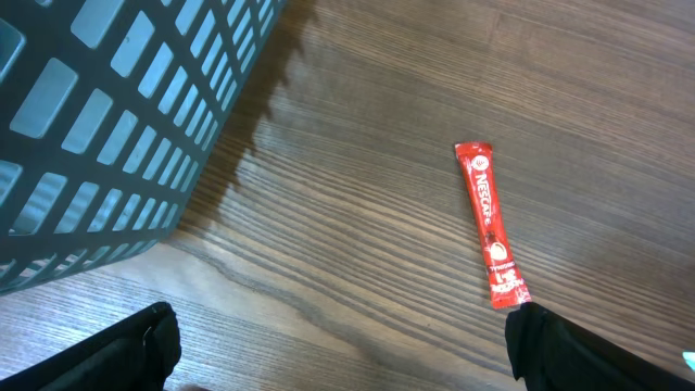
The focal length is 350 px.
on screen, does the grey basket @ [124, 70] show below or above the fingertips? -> above
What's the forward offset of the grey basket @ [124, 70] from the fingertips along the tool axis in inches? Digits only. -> 3.4
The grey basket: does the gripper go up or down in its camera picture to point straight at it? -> up
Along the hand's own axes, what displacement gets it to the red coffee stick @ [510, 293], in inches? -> 5.7 right, 5.7 down, 6.9 forward
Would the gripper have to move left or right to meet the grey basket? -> left
